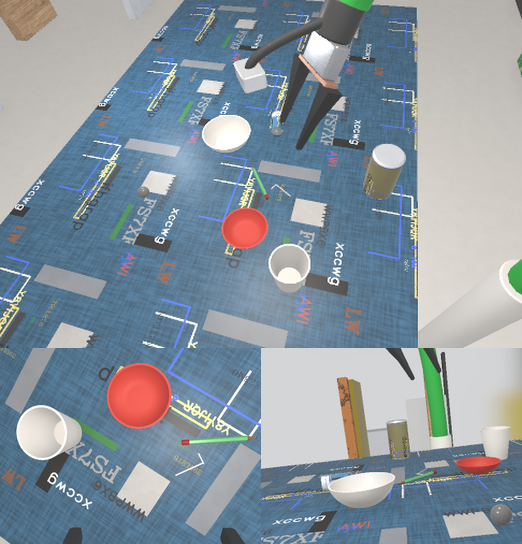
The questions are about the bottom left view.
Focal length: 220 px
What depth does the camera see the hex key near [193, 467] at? 0.341 m.
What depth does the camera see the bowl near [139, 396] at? 0.347 m.
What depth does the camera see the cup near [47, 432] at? 0.356 m.
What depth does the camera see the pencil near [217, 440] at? 0.328 m.
